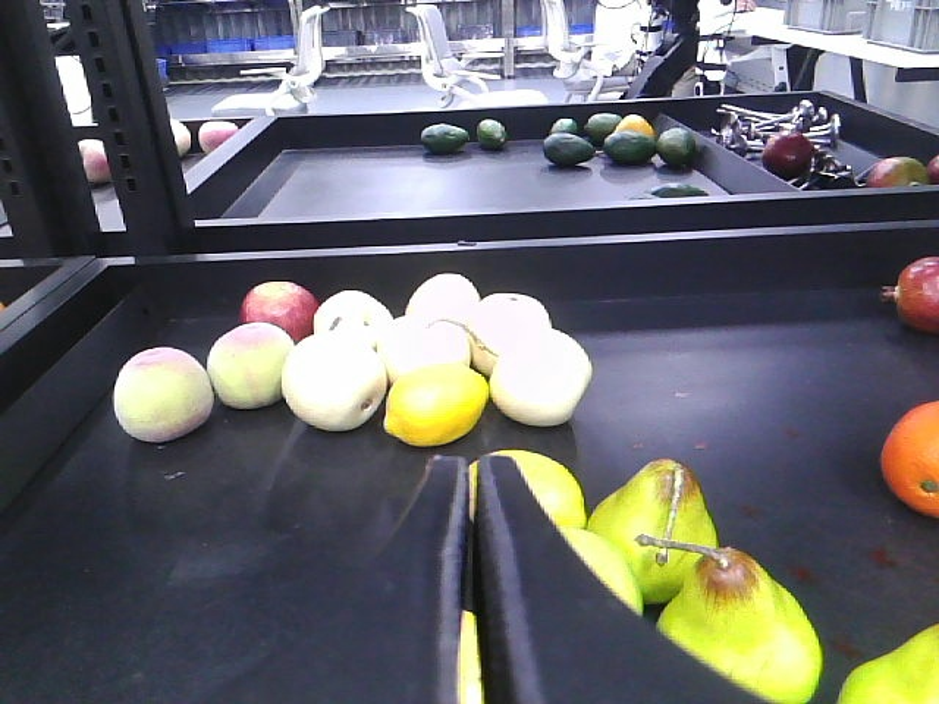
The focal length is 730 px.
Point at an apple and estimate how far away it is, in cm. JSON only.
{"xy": [165, 396], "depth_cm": 59.5}
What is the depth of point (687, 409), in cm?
62.7
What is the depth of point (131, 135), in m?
0.79
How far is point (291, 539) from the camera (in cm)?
50.6
